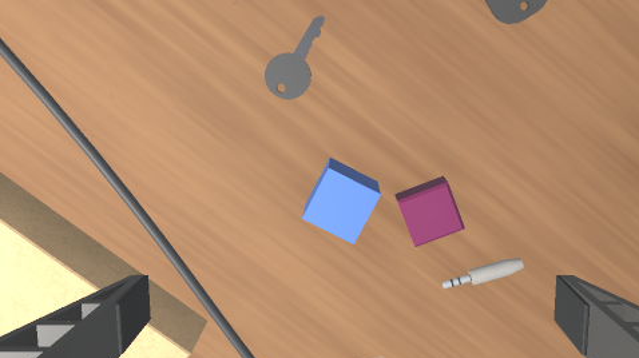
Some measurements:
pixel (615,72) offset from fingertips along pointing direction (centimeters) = 12.5
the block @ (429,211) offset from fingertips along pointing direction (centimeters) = 11.1
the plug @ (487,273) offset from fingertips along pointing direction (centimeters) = 11.9
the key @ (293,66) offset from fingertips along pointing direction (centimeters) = 12.0
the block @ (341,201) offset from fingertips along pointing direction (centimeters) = 9.9
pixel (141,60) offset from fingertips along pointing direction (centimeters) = 12.2
